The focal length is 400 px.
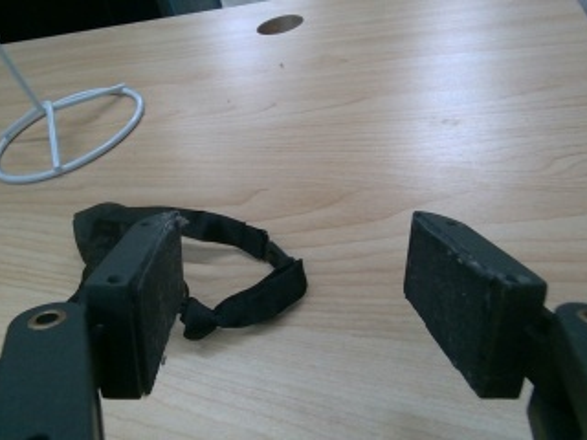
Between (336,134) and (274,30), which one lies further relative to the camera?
(274,30)

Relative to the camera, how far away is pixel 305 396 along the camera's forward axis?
0.479 feet

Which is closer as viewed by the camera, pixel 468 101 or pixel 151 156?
pixel 468 101

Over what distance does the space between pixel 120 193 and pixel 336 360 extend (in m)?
0.180

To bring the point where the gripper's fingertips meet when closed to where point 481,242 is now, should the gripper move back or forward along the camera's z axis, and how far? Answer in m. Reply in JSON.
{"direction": "back", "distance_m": 0.026}

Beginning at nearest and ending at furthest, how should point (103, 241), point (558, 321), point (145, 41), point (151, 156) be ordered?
1. point (558, 321)
2. point (103, 241)
3. point (151, 156)
4. point (145, 41)

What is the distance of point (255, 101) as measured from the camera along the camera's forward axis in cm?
30.7

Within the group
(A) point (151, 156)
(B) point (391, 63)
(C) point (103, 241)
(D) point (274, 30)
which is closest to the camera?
(C) point (103, 241)

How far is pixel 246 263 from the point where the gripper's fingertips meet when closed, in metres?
0.086

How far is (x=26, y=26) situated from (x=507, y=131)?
1.444m

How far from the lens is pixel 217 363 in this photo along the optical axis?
160mm

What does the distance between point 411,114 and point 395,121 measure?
1.2 centimetres

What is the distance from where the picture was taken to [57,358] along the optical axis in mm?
56

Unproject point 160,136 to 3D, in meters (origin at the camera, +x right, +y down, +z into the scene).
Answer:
(-0.102, -0.064, 0.297)

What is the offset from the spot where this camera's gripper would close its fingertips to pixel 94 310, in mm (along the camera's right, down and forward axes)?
(-36, 8, -44)

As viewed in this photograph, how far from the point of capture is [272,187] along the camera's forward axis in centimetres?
23.1

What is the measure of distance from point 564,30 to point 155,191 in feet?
1.003

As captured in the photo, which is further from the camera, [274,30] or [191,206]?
[274,30]

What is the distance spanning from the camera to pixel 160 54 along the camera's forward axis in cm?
42.0

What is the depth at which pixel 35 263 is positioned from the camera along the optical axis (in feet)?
0.729

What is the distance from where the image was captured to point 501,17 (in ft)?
1.073

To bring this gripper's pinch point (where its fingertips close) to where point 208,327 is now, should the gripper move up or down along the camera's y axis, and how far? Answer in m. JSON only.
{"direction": "down", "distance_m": 0.035}

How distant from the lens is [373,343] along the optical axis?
0.156m

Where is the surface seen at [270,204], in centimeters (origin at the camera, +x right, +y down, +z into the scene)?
(-1.3, -0.9, 22.2)

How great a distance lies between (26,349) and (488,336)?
0.078 m

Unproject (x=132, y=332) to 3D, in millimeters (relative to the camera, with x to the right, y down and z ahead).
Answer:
(-29, 20, 69)
